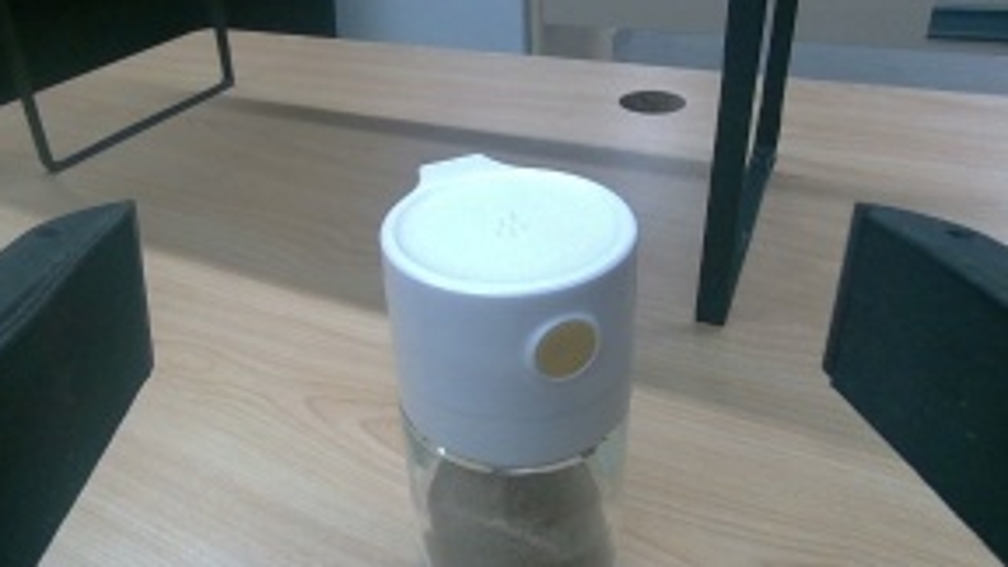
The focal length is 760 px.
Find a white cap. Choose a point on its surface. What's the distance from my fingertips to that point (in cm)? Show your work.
Where the fingertips would meet: pixel (479, 226), depth ≈ 11.2 cm
White cap: pixel (505, 239), depth ≈ 20.5 cm
Forward = object depth − fingertip depth = 20.5 − 11.2 = 9.3 cm
Right of the fingertips ≈ 1.4 cm
Down from the fingertips ≈ 0.9 cm
Distance = √(forward² + right² + down²) = √(9.3² + 1.4² + 0.9²) = 9.4 cm
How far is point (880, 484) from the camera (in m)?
0.305
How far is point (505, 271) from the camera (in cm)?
19.4
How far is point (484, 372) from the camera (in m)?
0.198
